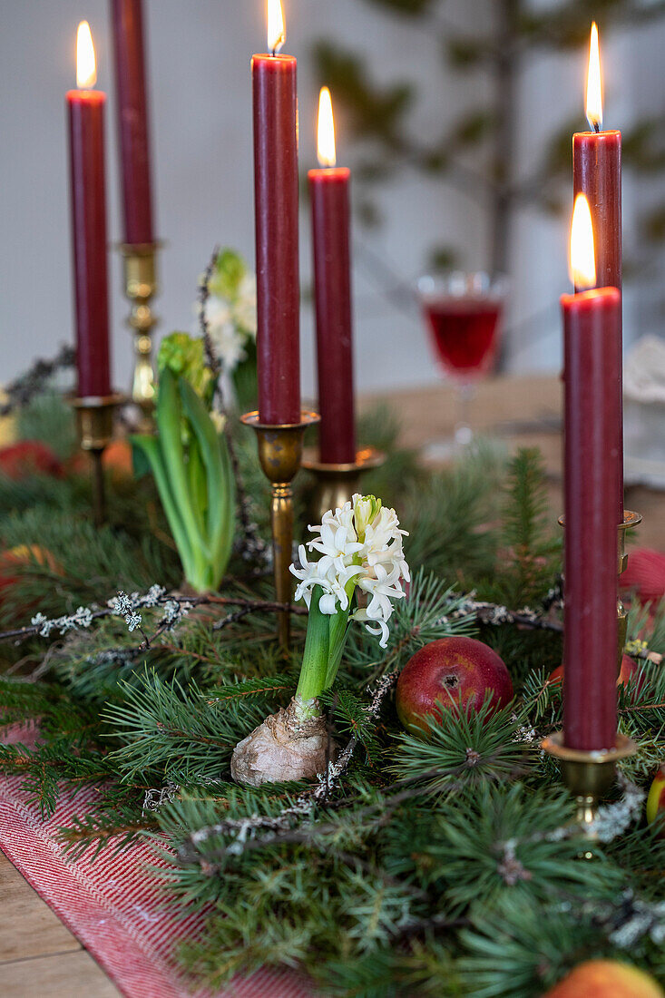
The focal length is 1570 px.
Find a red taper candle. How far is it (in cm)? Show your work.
Position in the image: (589, 500)
Endpoints: (581, 197), (589, 748)
Size in the image = sqrt((589 - 581)^2 + (748 - 197)^2) = 551 px
True size: about 22.1 cm
Depth = focal length * true size / size in the image = 1570 * 22.1 / 551 = 63.0 cm
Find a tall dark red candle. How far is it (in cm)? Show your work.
Position in the image: (605, 216)
Endpoints: (593, 28), (621, 519)
Size in the image = sqrt((621 - 593)^2 + (519 - 28)^2) = 492 px
True size: about 22.6 cm
Depth = focal length * true size / size in the image = 1570 * 22.6 / 492 = 72.1 cm
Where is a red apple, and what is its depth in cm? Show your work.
Position in the image: (450, 680)
Endpoints: (396, 696), (503, 665)
Size in the image = sqrt((503 - 396)^2 + (696 - 665)^2) = 111 px
True size: about 5.3 cm
Depth = focal length * true size / size in the image = 1570 * 5.3 / 111 = 75.0 cm
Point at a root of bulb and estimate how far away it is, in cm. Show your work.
Position in the image: (284, 748)
Endpoints: (230, 770), (327, 730)
Size in the image = sqrt((327 - 230)^2 + (770 - 730)^2) = 105 px
True size: about 4.9 cm
Depth = focal length * true size / size in the image = 1570 * 4.9 / 105 = 73.3 cm
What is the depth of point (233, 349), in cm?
110.1
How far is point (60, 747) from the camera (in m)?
0.799
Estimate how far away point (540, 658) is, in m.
0.861
